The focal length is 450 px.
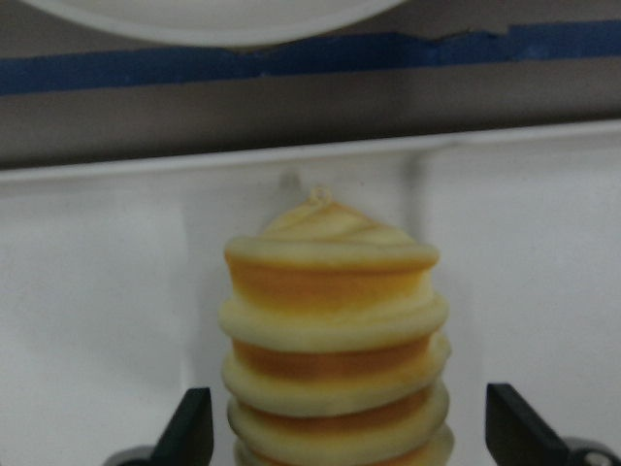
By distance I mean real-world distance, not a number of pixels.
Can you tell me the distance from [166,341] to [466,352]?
0.338 ft

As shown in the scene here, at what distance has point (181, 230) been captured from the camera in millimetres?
141

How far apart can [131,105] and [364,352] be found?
3.78 inches

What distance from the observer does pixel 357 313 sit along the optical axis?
10.8cm

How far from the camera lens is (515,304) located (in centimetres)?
15.1

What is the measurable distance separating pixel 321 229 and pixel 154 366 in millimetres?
83

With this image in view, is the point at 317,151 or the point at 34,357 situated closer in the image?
the point at 317,151

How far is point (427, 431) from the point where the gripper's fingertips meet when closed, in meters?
0.04

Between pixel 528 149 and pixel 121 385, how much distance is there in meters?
0.15

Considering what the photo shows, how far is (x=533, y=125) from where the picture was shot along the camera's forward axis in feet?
0.44

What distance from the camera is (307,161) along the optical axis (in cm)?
13.5

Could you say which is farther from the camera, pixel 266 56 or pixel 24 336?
pixel 24 336

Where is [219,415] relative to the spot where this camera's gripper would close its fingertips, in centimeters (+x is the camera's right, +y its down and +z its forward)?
(-4.5, 0.6, 0.0)

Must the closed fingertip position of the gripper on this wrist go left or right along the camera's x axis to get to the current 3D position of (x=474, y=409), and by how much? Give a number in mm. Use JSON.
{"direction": "right", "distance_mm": 47}

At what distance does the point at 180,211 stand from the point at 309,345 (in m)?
0.06

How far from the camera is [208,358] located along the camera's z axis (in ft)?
0.50

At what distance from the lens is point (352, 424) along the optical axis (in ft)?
0.37

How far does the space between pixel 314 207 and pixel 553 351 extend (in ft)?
0.33

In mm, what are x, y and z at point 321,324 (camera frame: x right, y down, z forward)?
(1, 23, 107)

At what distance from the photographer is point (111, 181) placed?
0.443 feet

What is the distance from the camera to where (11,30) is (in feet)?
0.41

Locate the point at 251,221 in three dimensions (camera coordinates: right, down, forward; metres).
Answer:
(-0.020, -0.003, 0.140)

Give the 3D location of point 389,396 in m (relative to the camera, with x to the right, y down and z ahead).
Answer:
(0.018, 0.041, 0.111)

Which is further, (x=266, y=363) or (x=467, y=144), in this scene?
(x=467, y=144)
